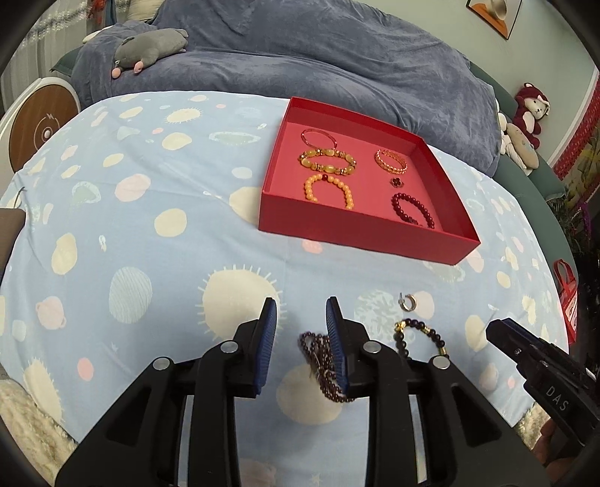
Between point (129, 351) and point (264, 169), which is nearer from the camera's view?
point (129, 351)

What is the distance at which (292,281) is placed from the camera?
0.617ft

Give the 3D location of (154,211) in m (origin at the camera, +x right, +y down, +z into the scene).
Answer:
(-0.144, -0.031, 0.195)

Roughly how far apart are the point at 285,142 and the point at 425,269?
0.25 metres

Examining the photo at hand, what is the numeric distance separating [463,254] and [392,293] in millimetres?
110

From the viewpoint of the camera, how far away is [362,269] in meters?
0.21

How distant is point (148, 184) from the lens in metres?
0.21

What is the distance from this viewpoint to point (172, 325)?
0.14 m

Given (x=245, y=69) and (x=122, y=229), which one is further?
(x=245, y=69)

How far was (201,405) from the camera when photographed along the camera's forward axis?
0.160ft

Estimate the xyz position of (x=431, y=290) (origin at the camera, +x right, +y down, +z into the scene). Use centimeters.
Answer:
(13.9, 5.0, 21.4)

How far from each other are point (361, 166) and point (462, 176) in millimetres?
302

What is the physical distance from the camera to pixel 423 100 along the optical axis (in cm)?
90.5

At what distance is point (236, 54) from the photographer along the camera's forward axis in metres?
0.82

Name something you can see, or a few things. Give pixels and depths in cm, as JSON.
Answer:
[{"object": "spotted cloth", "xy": [149, 224], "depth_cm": 18.6}, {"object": "red tray", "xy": [359, 228], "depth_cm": 19.7}]

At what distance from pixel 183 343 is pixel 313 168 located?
0.24 metres

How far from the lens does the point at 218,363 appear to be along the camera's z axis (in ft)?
0.22

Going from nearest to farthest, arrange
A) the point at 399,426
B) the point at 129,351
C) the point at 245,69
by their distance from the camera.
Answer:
the point at 399,426 → the point at 129,351 → the point at 245,69
